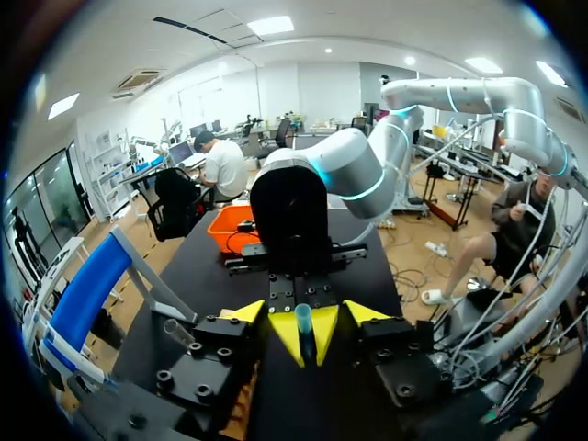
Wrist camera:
- How far from the camera would you say point (183, 182) is? (in feet) Number only.
= 3.6
- What distance is point (158, 167) from the camera at? (in feet) Number only.
= 7.4
- Given point (223, 327) and point (159, 160), return the one farther from the camera.
= point (159, 160)
- How distant is point (158, 167) from point (458, 248)? (in feet) Number only.
= 13.3
- Quick one: depth of point (458, 248)? (in feet) Number only.
= 5.1
- the depth at point (227, 148)? (in feet) Number only.
= 5.2
- What distance separates point (417, 173) from the camera? (in feet) Number only.
= 10.9
